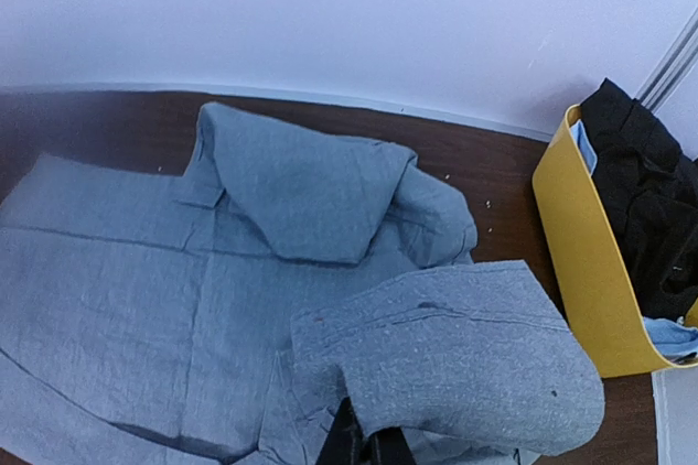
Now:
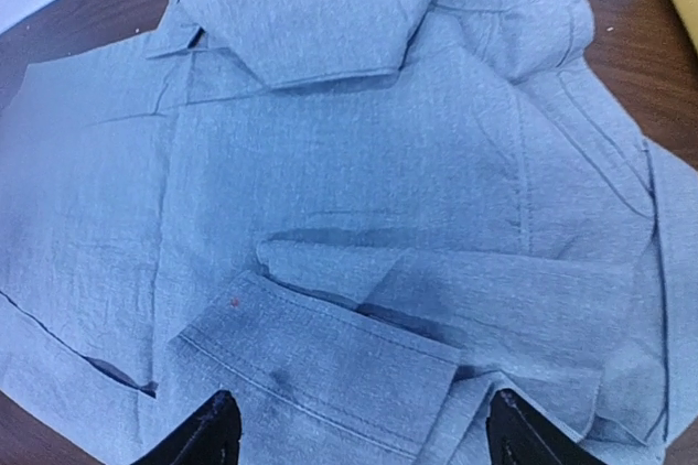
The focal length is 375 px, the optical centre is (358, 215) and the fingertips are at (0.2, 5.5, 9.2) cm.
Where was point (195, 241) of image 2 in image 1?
[224, 350]
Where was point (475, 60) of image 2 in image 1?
[406, 258]
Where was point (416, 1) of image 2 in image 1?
[377, 220]
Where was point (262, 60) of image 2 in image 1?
[280, 240]
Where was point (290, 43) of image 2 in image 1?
[299, 233]
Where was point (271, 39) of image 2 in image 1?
[288, 228]
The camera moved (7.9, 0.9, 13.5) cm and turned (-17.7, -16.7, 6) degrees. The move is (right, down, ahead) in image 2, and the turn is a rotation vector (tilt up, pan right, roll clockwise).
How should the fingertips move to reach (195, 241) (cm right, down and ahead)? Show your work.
Match in image 1: (224, 350)
Lens distortion: large, but it has little effect on this depth
Without the rotation = (224, 350) rotated by (17.7, 16.7, -6) degrees = (351, 231)
Parallax in x = 351 - 195 = 156 px
Pixels from centre = 351 - 358 = -7 px
Depth = (focal length * move right - pixels from centre * move ahead) / parallax = (375 * 7.9 - (-7) * 13.5) / 156 = (2962.5 - (-94.5)) / 156 = 3057 / 156 = 19.6 cm
Right of the camera: about -9.1 cm
Down from the camera: about 1.5 cm
Offset = (right, down, depth) - fingertips = (-9.1, 1.5, 19.6) - (0.2, 5.5, 9.2) = (-9.3, -4.0, 10.4) cm
Between the fingers? no
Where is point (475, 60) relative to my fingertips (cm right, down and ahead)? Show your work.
Match in image 1: (406, 258)
Lens distortion: too large to triangulate
Depth by eye: about 17.6 cm
Right of the camera: about 6.1 cm
Down from the camera: about -8.1 cm
Offset = (right, down, depth) - fingertips = (6.1, -8.1, 17.6) - (0.2, 5.5, 9.2) = (5.9, -13.6, 8.4) cm
Between the fingers? no
